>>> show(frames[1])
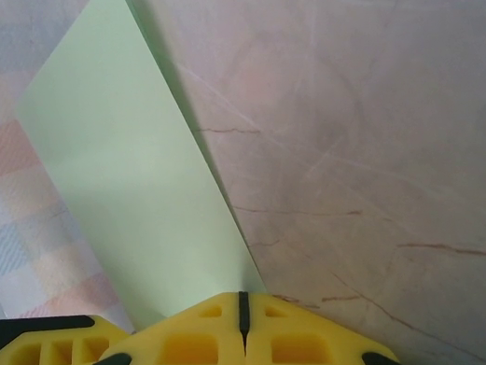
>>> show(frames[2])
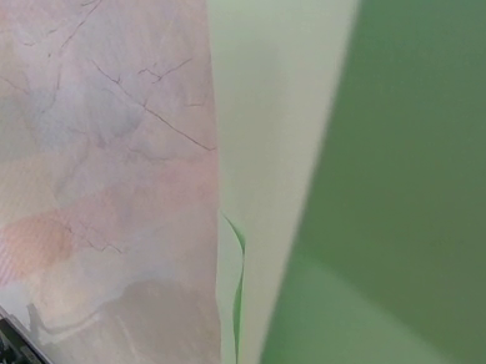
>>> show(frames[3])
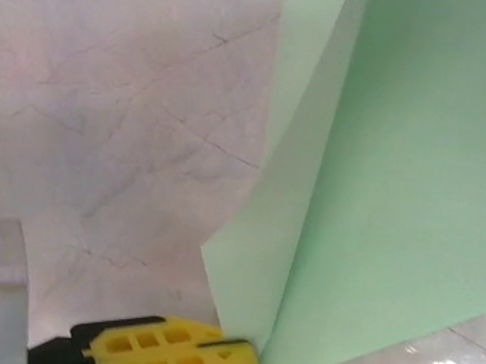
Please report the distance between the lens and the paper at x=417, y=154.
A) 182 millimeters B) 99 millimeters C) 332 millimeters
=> A)
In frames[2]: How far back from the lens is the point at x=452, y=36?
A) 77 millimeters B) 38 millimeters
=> A)
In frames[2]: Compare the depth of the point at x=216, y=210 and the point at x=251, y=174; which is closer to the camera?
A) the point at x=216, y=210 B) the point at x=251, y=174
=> B)
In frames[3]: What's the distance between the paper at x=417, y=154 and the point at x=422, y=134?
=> 6 millimeters.
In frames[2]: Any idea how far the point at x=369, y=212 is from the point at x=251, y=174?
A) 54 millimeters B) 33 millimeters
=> B)
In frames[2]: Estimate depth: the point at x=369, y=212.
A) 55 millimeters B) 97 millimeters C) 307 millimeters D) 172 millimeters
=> B)
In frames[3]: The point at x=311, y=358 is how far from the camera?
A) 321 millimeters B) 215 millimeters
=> B)
